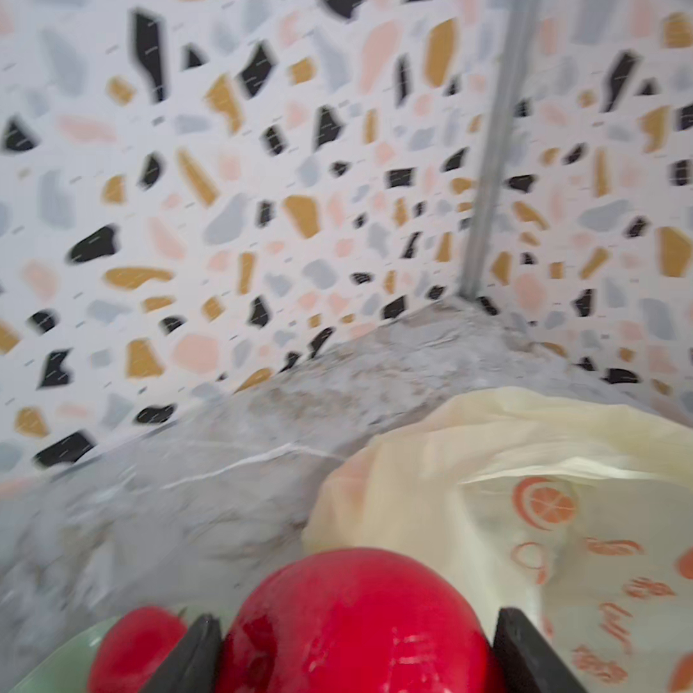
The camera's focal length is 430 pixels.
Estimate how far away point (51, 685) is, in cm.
28.1
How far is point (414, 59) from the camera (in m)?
0.52
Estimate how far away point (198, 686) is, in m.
0.07
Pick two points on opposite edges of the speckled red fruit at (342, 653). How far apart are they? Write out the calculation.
True size ≈ 4.9 cm
Edges: (222, 653), (491, 653)
Size in the image = 491 - 222 = 269 px
